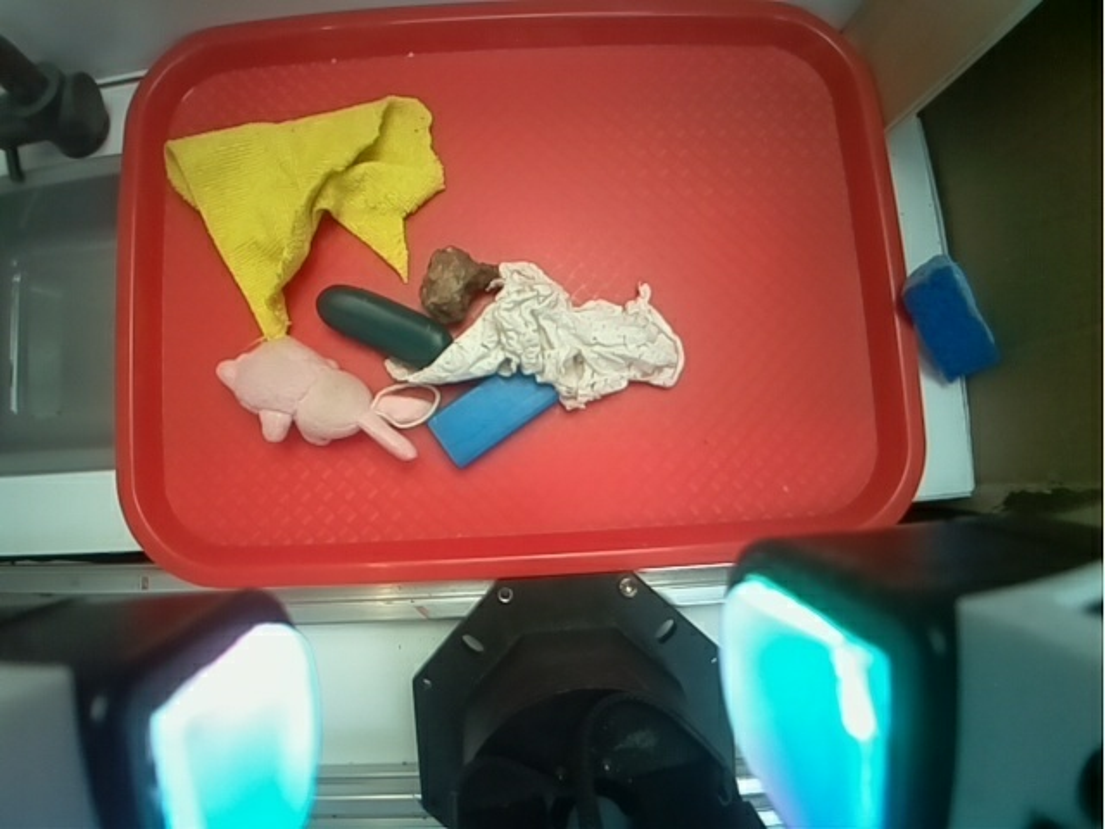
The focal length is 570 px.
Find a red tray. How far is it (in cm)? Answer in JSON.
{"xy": [760, 258], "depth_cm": 29.4}
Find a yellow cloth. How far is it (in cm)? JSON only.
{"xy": [303, 192], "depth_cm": 27.8}
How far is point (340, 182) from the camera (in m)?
0.281
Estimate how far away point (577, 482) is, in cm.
28.2
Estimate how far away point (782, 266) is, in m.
0.294
